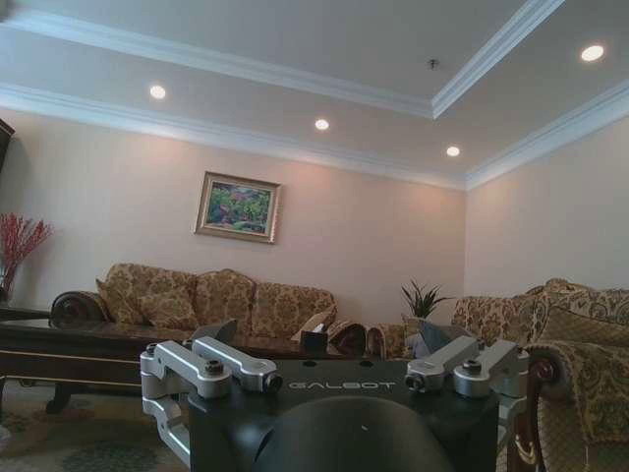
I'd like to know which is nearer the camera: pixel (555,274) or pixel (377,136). Going with pixel (555,274).
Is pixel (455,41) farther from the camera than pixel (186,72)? No.
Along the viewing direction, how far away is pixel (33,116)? Looks like 12.0 feet.
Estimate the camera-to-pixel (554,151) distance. Its depth is about 10.9 feet.
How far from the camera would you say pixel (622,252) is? 8.5 feet.
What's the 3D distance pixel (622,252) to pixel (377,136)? The distance is about 7.4 feet.
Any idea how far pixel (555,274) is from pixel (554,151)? Somewhere around 3.6 feet.
